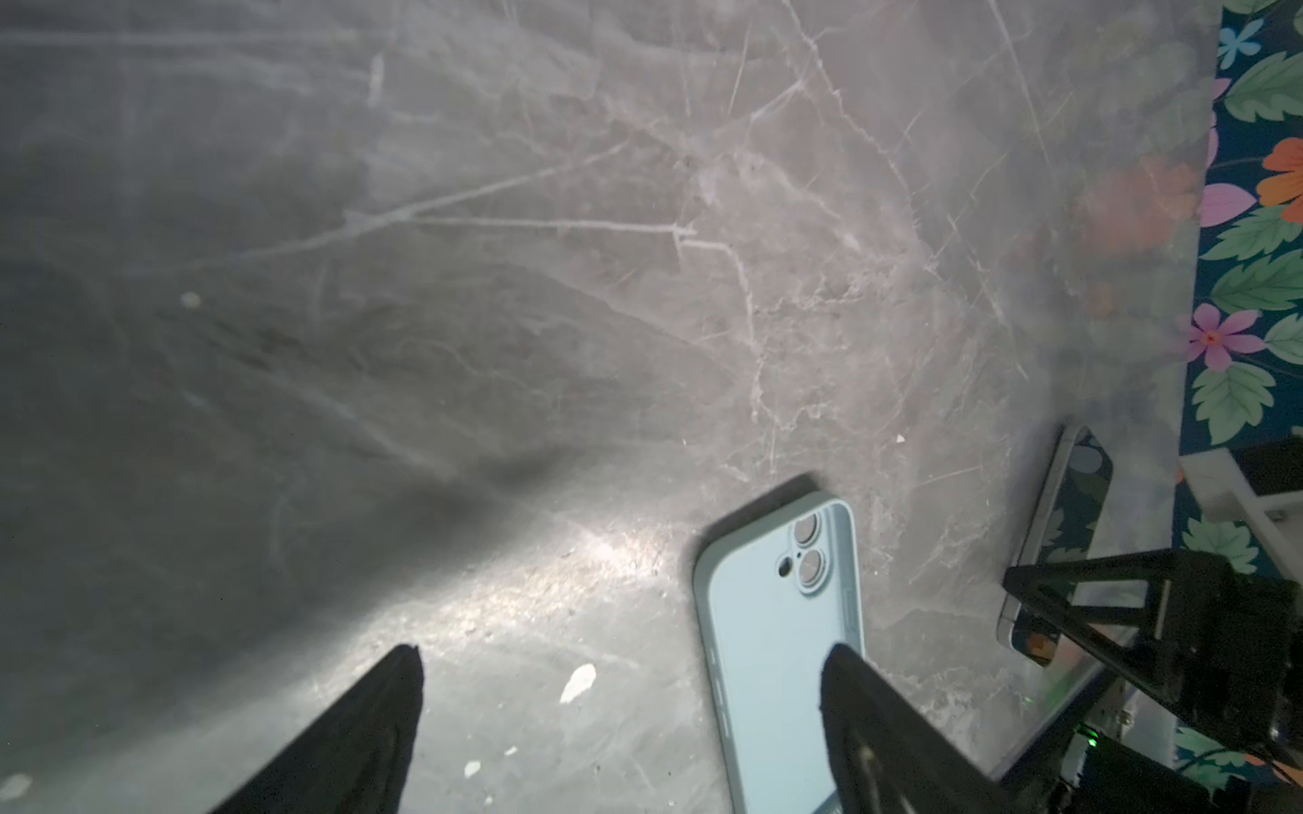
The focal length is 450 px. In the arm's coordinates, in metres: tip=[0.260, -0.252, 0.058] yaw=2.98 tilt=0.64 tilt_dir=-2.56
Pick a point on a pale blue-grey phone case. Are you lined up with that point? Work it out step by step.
Pale blue-grey phone case: at (776, 623)
Spot straight below the gripper: (543, 584)
Offset right in the image: about 0.098 m
Offset up in the image: about -0.035 m
Image right, in the arm's axes = (cos(yaw), sin(yaw)) = (cos(2.98), sin(2.98)) = (-0.987, 0.161)
Image up, in the arm's axes = (-sin(yaw), cos(yaw)) = (-0.161, -0.987)
Move = offset right * image right + offset up * image up = 0.098 * (-0.987, 0.161) + (-0.035) * (-0.161, -0.987) = (-0.091, 0.050) m
New position = tip + move = (0.260, -0.252) + (-0.091, 0.050) = (0.169, -0.202) m
Distance to move = sqrt((-0.091)^2 + 0.050^2) = 0.104 m
Lined up (within 0.02 m)? 0.104 >= 0.02, so no
